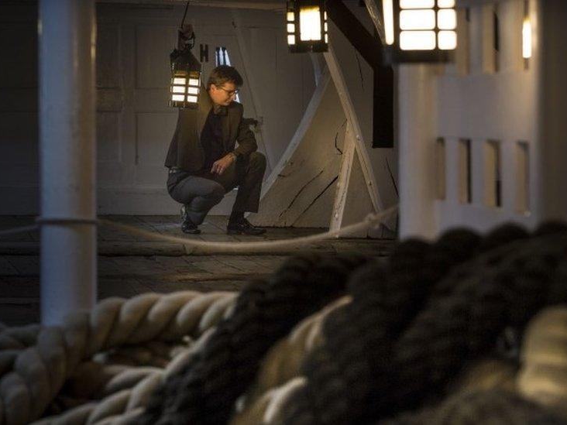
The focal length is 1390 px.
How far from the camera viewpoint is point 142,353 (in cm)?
322

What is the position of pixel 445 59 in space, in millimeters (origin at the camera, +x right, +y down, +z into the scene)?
(431, -405, 3688)

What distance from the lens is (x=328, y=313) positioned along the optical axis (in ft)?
8.17

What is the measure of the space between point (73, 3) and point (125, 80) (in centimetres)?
1321

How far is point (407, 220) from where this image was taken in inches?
140

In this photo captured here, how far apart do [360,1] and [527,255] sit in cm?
1257

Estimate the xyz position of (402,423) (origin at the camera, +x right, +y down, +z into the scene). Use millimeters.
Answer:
(170, 300, 1982)

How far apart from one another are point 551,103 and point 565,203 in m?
0.23

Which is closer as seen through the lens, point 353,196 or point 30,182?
point 353,196

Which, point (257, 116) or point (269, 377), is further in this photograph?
point (257, 116)

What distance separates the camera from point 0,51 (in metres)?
17.3

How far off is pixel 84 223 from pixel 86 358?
1.24 m

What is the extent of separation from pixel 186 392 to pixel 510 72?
115cm

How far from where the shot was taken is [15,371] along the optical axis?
3092 millimetres

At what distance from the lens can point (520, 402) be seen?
181 centimetres

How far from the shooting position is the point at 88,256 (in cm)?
449

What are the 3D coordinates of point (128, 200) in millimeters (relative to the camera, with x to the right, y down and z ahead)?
(-1957, -146, 17546)

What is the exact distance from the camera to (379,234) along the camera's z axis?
47.8 feet

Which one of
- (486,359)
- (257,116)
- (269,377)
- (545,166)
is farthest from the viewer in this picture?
(257,116)

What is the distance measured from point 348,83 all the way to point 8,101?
499 cm

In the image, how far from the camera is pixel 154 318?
318 centimetres

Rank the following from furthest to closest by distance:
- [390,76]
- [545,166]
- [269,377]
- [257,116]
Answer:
[257,116] → [390,76] → [545,166] → [269,377]
